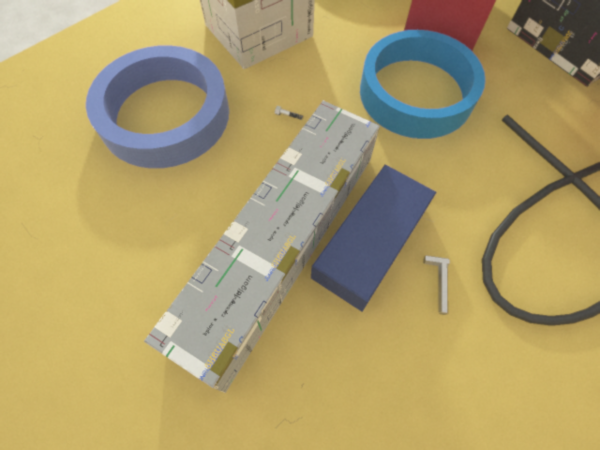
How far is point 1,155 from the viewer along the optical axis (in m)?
0.303

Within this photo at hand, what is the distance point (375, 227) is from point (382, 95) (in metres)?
0.110

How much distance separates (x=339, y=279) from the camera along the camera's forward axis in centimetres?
23.5

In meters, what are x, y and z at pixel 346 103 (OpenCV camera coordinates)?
(0.038, -0.098, 0.327)

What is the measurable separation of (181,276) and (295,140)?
115 millimetres

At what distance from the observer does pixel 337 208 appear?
270mm

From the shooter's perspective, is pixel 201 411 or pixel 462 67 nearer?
pixel 201 411

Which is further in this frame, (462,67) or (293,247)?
(462,67)

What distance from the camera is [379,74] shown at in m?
0.341

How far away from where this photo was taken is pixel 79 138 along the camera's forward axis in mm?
310

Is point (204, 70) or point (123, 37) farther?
point (123, 37)

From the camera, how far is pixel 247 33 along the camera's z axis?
1.031 ft

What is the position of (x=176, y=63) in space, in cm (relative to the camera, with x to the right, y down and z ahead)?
(-9.8, -12.8, 32.0)

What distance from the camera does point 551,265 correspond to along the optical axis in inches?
10.47

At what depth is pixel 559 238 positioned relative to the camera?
27.5cm

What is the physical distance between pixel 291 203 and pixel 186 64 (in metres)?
0.161

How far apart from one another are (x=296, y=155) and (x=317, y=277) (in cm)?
7.8
